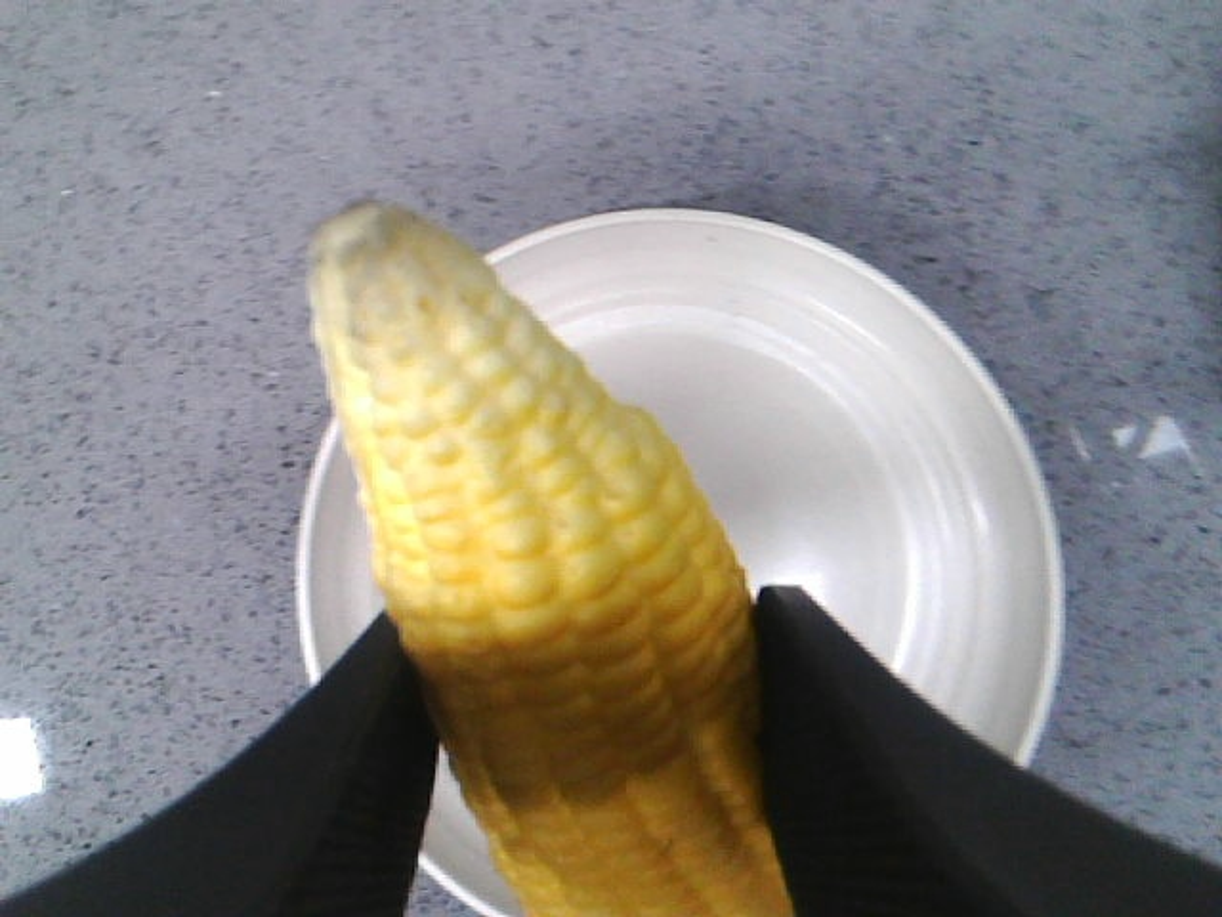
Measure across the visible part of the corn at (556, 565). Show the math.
Real size: about 3.7 cm
Edges: (400, 630), (708, 504)
Size in pixels = sqrt((708 - 400)^2 + (630 - 504)^2) = 333 px
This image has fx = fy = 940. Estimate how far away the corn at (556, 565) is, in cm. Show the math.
Depth = focal length * real size / size in pixels = 940 * 3.7 / 333 = 10.4 cm
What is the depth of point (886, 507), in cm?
26.1
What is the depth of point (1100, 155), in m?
0.27
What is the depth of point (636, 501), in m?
0.10
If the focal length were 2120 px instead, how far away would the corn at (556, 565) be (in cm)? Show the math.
Depth = focal length * real size / size in pixels = 2120 * 3.7 / 333 = 23.6 cm
